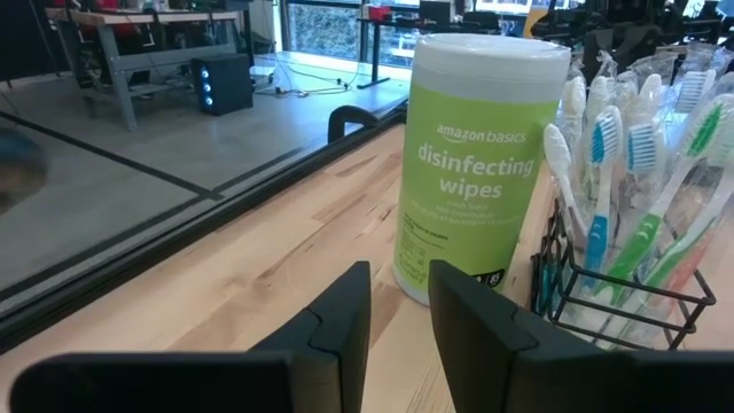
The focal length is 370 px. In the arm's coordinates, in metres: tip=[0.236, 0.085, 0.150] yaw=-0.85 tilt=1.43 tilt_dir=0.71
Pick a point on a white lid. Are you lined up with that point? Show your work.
White lid: pixel (491, 55)
Spot straight below the gripper: below the picture
Offset right in the picture ≈ 0.060 m
Offset up in the picture ≈ 0.151 m
Picture right, in the arm's axes = (cos(yaw), sin(yaw)) = (cos(-0.85), sin(-0.85)) = (0.660, -0.751)
Picture up, in the arm's axes = (-sin(yaw), cos(yaw)) = (0.751, 0.660)
Move = offset right * picture right + offset up * picture up = 0.060 * (0.660, -0.751) + 0.151 * (0.751, 0.660) = (0.153, 0.055) m
New position = tip + move = (0.236, 0.085) + (0.153, 0.055) = (0.389, 0.140) m
Length of the move = sqrt(0.153^2 + 0.055^2) = 0.163 m
Lined up (within 0.02 m)? 0.163 >= 0.02, so no
